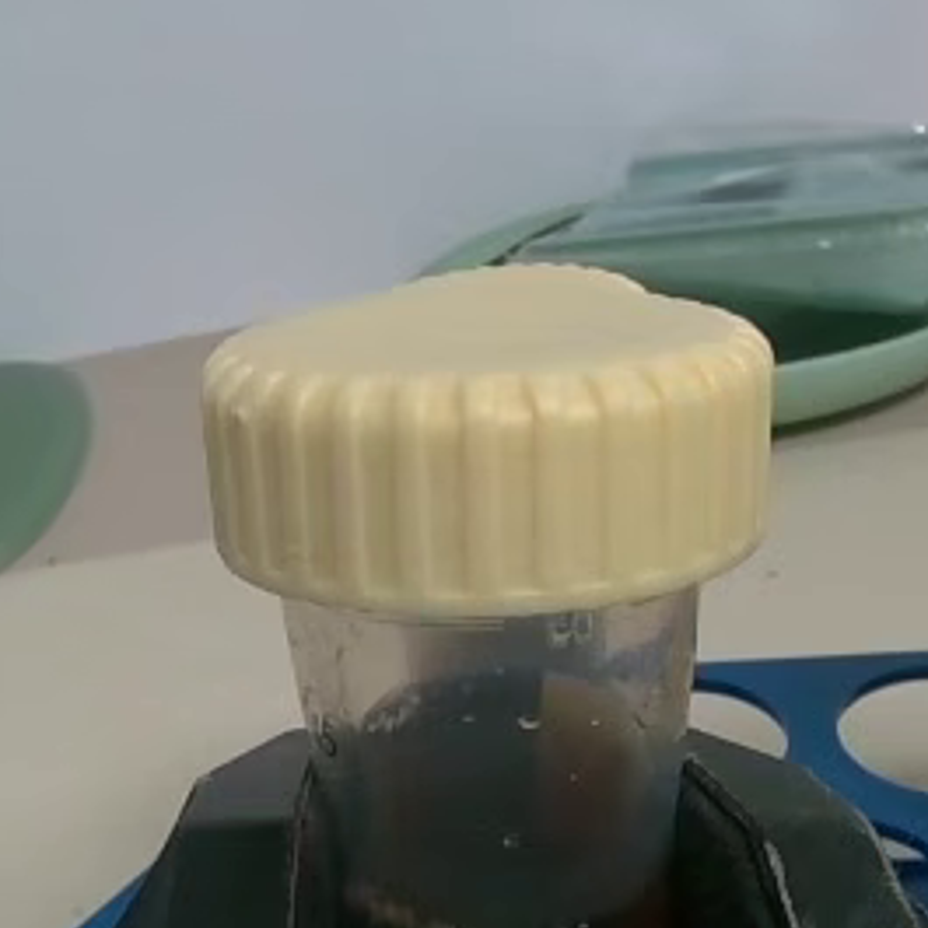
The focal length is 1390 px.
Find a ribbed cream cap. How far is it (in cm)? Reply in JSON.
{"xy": [499, 439], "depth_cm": 6.7}
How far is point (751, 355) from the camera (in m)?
0.072
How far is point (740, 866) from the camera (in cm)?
7.6
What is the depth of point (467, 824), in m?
0.079
